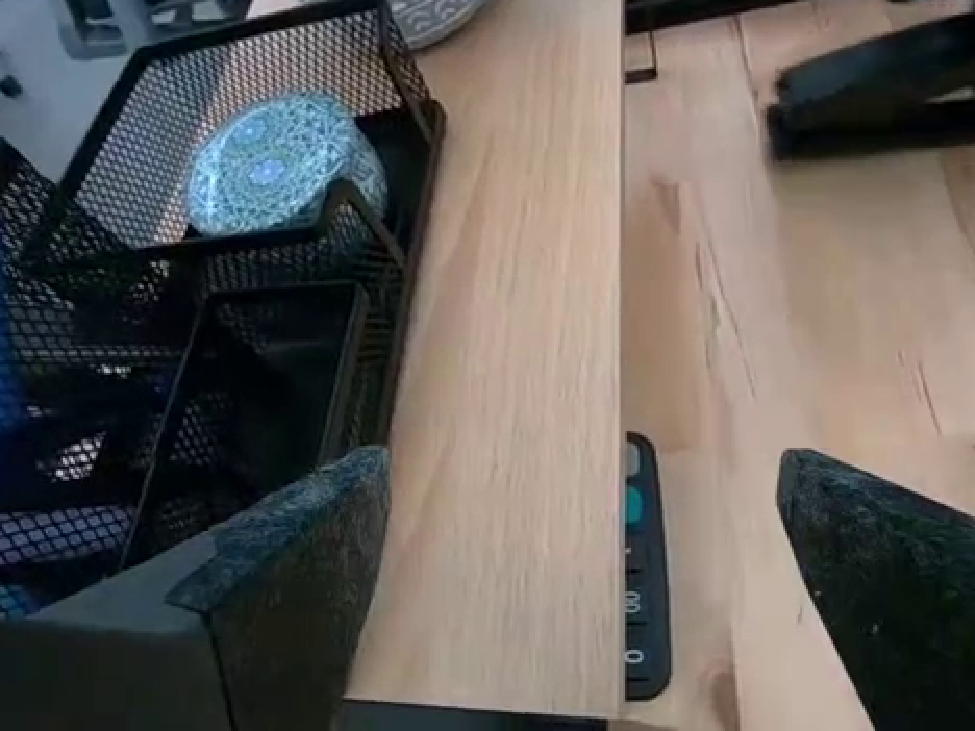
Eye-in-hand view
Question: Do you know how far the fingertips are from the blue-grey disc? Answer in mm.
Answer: My estimate: 154 millimetres.

